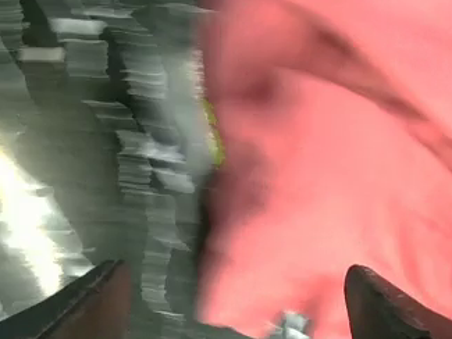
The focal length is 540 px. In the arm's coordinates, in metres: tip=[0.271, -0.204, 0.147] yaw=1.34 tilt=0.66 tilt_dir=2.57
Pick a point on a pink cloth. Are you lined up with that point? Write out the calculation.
Pink cloth: at (447, 50)
Going straight down, the gripper lands at: (172, 182)
Gap right in the picture ≈ 0.132 m
Gap up in the picture ≈ 0.067 m
Picture right, in the arm's axes = (cos(yaw), sin(yaw)) = (cos(1.34), sin(1.34)) = (0.229, 0.973)
Picture up, in the arm's axes = (-sin(yaw), cos(yaw)) = (-0.973, 0.229)
Move = gap right · picture right + gap up · picture up = 0.132 · (0.229, 0.973) + 0.067 · (-0.973, 0.229) = (-0.035, 0.144) m
Goal = tip + move = (0.271, -0.204) + (-0.035, 0.144) = (0.236, -0.060) m
Length of the move = √((-0.035)² + 0.144²) = 0.148 m
Lined up (within 0.02 m)? 0.148 ≥ 0.02, so no
